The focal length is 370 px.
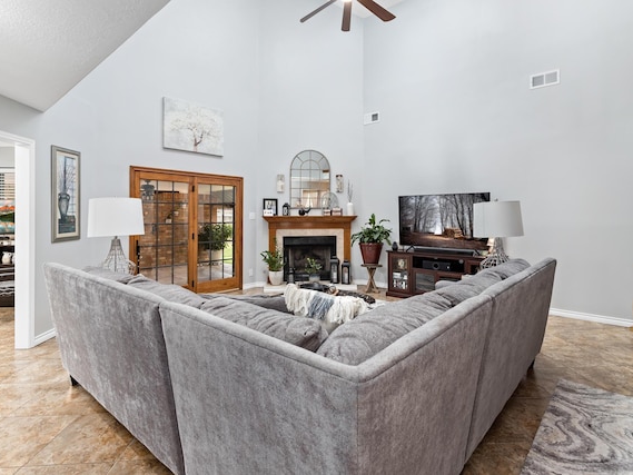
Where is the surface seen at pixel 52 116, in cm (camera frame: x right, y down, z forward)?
(-256, -118, 366)

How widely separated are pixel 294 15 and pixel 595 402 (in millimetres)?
6640

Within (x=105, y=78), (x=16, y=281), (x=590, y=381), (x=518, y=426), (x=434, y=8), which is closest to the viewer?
(x=518, y=426)

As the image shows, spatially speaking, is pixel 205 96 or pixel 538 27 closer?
pixel 538 27

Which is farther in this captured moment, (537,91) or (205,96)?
(205,96)

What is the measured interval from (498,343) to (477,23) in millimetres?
4959

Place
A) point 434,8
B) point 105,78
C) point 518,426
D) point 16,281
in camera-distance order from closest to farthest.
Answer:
1. point 518,426
2. point 16,281
3. point 105,78
4. point 434,8

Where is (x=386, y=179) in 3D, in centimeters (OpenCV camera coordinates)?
(117, -96, 602)

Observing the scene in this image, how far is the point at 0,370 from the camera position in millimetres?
2939

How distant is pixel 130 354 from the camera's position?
5.38ft

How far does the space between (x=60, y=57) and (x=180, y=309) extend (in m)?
2.10

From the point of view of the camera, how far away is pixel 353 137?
6346 mm

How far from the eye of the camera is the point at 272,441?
3.39 feet

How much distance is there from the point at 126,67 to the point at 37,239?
2.45 metres

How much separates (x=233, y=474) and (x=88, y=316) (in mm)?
1224

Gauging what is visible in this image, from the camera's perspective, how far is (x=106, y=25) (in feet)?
6.74

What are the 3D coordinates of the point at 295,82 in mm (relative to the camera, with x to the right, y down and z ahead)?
(-356, -2665, 6312)

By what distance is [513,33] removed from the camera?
4637 millimetres

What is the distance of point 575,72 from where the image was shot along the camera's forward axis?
415 centimetres

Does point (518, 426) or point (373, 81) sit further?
point (373, 81)

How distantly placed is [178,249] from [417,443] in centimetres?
498

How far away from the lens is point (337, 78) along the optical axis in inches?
250

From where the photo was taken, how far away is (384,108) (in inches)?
237
